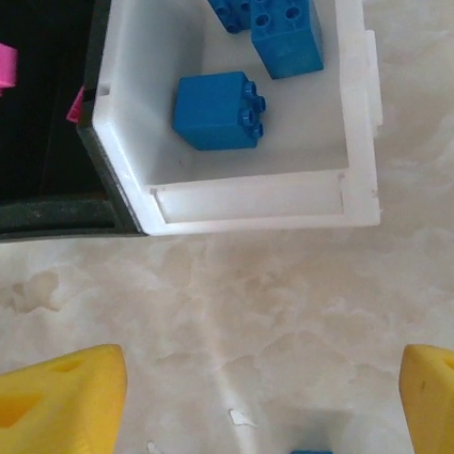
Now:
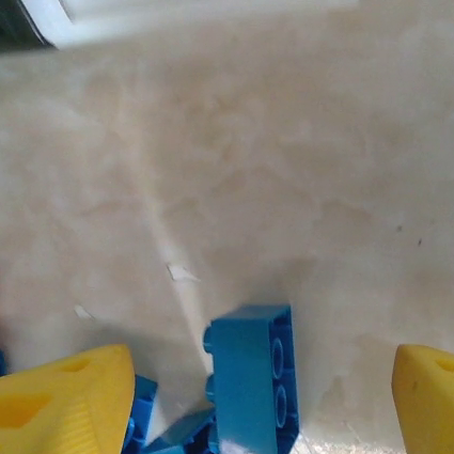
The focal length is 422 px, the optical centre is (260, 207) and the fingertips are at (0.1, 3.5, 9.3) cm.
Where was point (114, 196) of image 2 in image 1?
[186, 347]
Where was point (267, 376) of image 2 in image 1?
out of view
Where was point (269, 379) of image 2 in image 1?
out of view
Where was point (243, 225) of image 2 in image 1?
[292, 380]
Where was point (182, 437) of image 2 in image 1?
out of view
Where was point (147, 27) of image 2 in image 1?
[223, 230]
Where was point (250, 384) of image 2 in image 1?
out of view
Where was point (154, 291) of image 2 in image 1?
[216, 433]
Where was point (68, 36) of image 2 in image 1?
[161, 230]
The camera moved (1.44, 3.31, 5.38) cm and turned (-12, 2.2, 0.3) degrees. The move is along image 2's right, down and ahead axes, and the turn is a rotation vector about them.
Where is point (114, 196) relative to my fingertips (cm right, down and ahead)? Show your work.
In image 1: (186, 347)
Lens distortion: small
Corrected for the turn = (186, 347) rotated by (12, -2.2, -0.3) degrees = (173, 255)
Shift in x = 173 - 114 = 59 px
Pixels from centre = 173 - 260 = -87 px
Depth = (focal length · move right - pixels from centre · move ahead) / shift = (422 · 1.44 - (-87) · 5.38) / 59 = (607.68 - (-468.06)) / 59 = 1075.74 / 59 = 18.2 cm
Right of the camera = (x - centre x) · depth / focal length = (114 - 260) · 18.2 / 422 = -6.3 cm
Down from the camera = (y - centre y) · depth / focal length = (196 - 207) · 18.2 / 422 = -0.5 cm
From the fingertips = (right, down, depth) - fingertips = (-6.3, -0.5, 18.2) - (0.1, 3.5, 9.3) = (-6.4, -4.0, 8.9) cm
If I closed now, would that point be between the fingertips? no
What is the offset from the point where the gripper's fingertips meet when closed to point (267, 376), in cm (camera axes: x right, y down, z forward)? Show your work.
In image 1: out of view, so can't triangulate
Depth ≈ 12.9 cm
Right of the camera = (x - centre x) · depth / focal length = (267 - 260) · 12.9 / 422 = 0.2 cm
Down from the camera = (y - centre y) · depth / focal length = (376 - 207) · 12.9 / 422 = 5.2 cm
From the fingertips = (right, down, depth) - fingertips = (0.2, 5.2, 12.9) - (0.1, 3.5, 9.3) = (0.1, 1.7, 3.6) cm
If I closed now, would that point be between the fingertips? no
